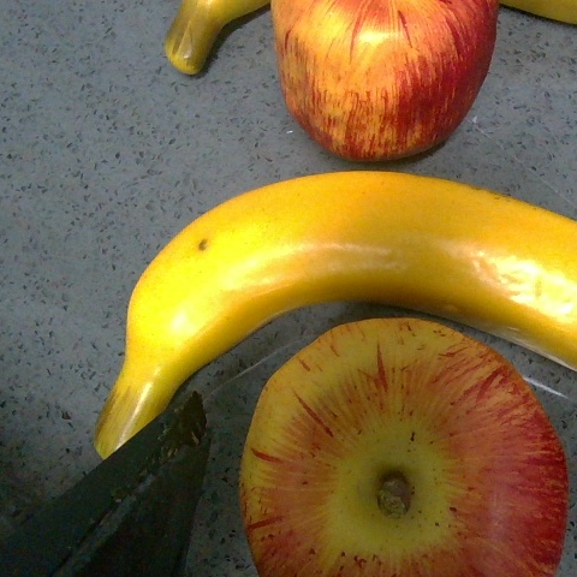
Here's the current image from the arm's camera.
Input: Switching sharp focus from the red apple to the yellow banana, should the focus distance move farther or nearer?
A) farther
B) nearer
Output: A
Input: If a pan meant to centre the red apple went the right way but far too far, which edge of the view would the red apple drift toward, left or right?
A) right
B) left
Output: B
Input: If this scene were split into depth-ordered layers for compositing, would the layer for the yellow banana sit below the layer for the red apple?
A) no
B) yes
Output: B
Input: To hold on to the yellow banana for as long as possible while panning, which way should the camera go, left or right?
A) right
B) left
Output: A
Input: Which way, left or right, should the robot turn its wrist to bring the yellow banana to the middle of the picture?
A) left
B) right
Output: B
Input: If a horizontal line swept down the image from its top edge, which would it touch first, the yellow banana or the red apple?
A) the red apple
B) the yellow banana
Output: B
